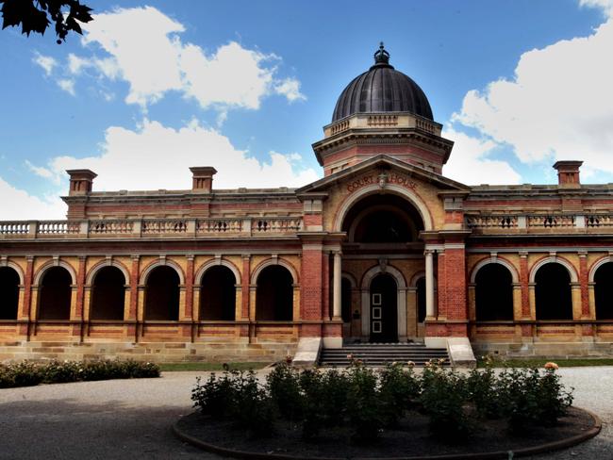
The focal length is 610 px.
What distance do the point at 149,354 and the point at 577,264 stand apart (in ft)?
65.7

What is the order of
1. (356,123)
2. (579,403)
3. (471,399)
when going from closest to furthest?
(471,399)
(579,403)
(356,123)

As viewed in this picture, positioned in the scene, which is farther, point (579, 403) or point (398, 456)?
point (579, 403)

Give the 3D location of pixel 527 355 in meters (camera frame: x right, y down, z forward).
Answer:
(9.73, 5.54, 27.03)

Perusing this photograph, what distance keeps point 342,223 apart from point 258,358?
24.5ft

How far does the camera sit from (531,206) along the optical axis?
35.5 m

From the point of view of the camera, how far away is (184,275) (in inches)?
1156

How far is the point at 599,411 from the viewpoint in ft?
44.5

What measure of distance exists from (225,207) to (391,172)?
12.6 metres

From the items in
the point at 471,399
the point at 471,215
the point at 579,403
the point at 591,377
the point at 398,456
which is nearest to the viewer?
the point at 398,456

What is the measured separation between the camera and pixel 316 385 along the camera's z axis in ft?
39.4

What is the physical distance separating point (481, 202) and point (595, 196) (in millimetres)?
6466

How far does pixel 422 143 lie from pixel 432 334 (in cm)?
1229

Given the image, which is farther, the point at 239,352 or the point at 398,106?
the point at 398,106

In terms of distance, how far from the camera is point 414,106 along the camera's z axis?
3578 cm

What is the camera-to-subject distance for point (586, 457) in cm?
960

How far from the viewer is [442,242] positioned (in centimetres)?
2723

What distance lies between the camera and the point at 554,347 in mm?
27062

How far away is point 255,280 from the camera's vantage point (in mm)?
28953

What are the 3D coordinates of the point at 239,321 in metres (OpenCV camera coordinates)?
(-3.15, 4.29, 28.66)

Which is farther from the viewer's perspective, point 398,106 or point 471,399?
point 398,106

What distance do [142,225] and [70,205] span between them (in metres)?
10.4

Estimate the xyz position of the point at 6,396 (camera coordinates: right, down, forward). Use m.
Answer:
(-8.48, 4.70, 17.34)
